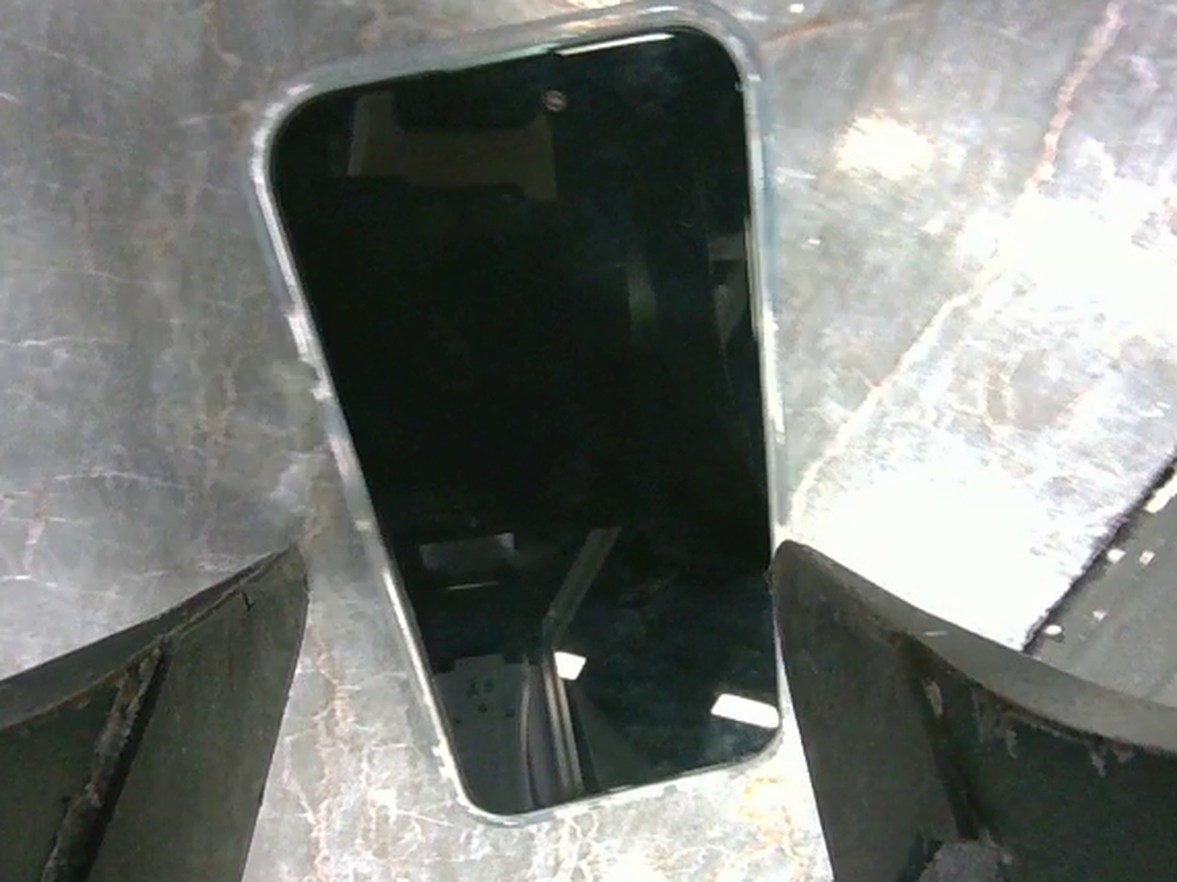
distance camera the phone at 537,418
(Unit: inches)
5.3 inches.

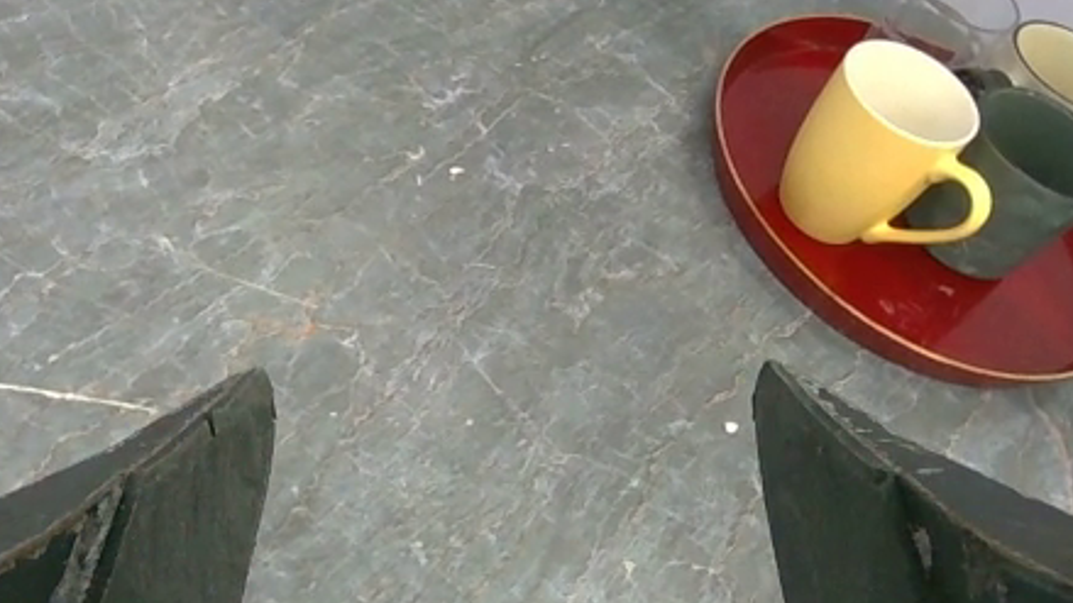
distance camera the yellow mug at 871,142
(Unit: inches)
19.9 inches.

